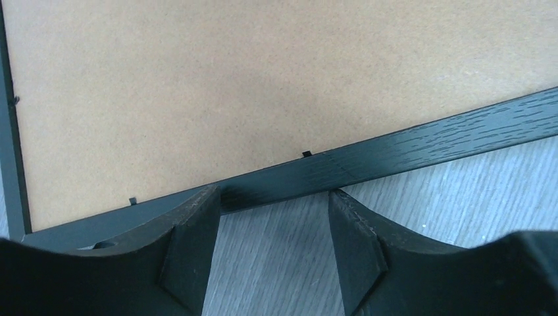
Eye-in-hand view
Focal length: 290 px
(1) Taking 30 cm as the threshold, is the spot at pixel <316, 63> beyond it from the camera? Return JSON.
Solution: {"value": false}
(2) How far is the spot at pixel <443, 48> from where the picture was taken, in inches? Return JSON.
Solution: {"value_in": 5.2}
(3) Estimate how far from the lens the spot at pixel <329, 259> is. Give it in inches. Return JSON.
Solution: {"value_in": 6.2}
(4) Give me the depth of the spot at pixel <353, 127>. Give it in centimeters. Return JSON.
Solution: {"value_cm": 14.1}
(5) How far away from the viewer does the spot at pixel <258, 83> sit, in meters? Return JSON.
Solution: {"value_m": 0.156}
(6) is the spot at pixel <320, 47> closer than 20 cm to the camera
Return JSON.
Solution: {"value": true}
